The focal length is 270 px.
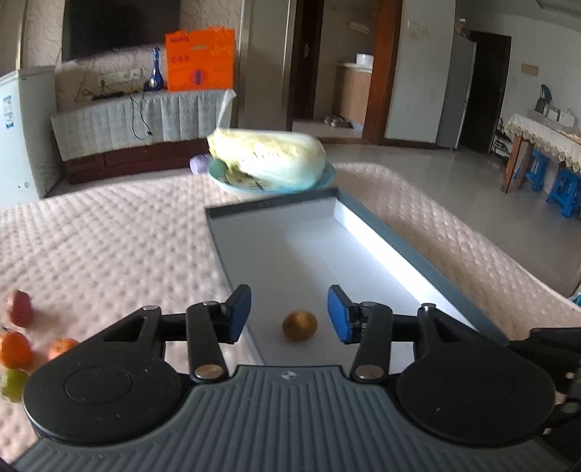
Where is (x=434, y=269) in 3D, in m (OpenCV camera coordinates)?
(0.133, 0.038, 0.223)

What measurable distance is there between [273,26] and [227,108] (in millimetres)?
836

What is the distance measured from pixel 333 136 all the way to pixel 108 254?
2.61m

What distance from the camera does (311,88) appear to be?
3.15 meters

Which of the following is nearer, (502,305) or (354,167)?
(502,305)

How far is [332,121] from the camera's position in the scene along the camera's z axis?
10.298 ft

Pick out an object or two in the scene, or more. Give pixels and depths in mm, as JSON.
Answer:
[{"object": "blue plate", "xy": [327, 178], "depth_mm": 411}, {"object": "low cabinet", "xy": [138, 123], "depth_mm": 1365}, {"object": "cabbage", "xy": [269, 156], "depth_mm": 385}, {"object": "brown round fruit", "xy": [300, 325], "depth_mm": 194}]

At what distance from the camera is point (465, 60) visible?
7.357 feet

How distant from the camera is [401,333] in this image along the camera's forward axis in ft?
0.30

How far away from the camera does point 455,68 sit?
2271mm

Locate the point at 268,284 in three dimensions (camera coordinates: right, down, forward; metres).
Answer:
(-0.020, 0.053, 0.252)

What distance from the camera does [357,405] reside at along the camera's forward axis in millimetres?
47

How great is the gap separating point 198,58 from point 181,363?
63.37 inches

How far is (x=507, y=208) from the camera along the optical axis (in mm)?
1724

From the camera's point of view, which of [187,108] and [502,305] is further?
[187,108]

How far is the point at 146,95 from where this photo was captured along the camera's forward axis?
4.340 feet

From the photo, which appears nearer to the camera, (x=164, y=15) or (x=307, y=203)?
(x=307, y=203)

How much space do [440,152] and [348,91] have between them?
1345mm
